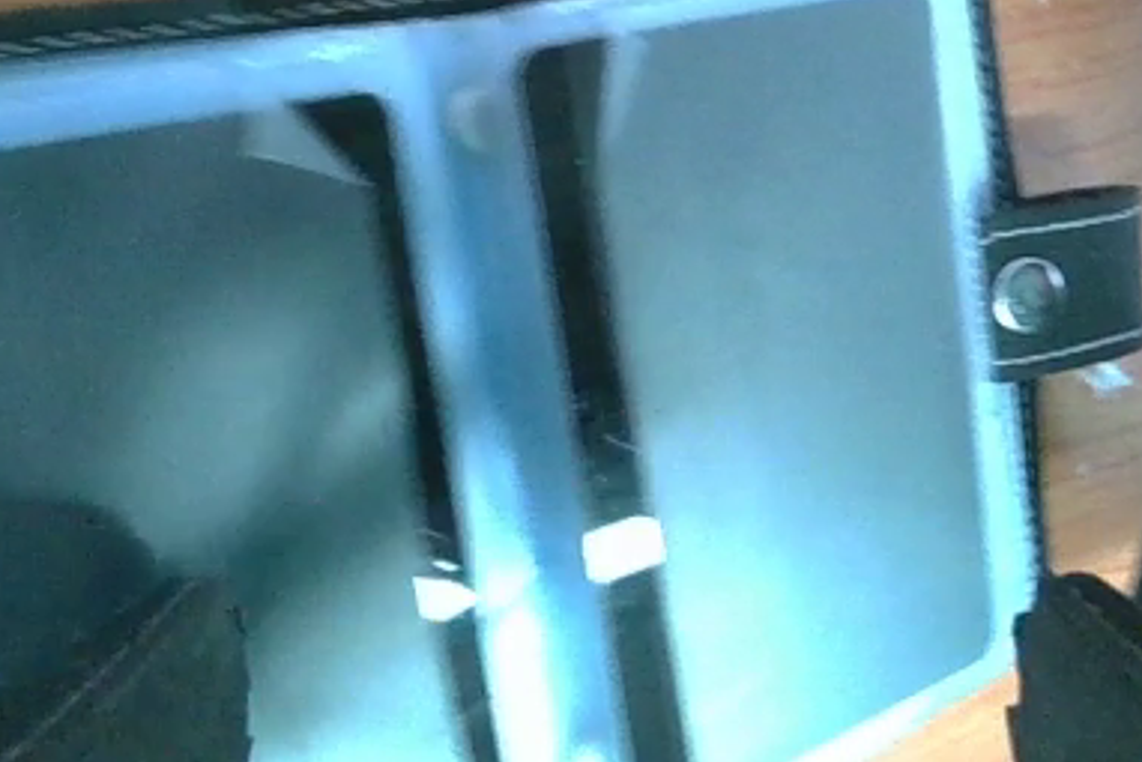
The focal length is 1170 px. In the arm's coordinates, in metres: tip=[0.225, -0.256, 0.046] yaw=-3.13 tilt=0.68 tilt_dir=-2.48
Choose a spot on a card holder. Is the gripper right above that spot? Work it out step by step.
Card holder: pixel (530, 315)
Going straight down, the gripper lands at: (495, 568)
Gap right in the picture ~ 0.004 m
Gap up in the picture ~ 0.025 m
Picture right, in the arm's axes = (cos(yaw), sin(yaw)) = (cos(-3.13), sin(-3.13)) = (-1.000, -0.012)
Picture up, in the arm's axes = (-sin(yaw), cos(yaw)) = (0.012, -1.000)
Move = gap right * picture right + gap up * picture up = 0.004 * (-1.000, -0.012) + 0.025 * (0.012, -1.000) = (-0.004, -0.025) m
Target = tip + move = (0.225, -0.256) + (-0.004, -0.025) = (0.221, -0.281) m
Distance to move = sqrt((-0.004)**2 + (-0.025)**2) = 0.025 m
Lined up (within 0.02 m)? 0.025 >= 0.02, so no
